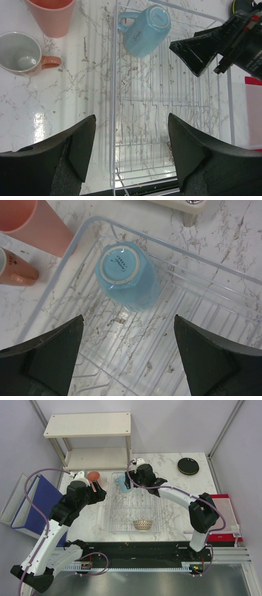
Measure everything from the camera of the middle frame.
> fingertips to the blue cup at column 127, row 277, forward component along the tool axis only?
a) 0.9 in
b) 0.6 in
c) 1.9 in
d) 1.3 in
c
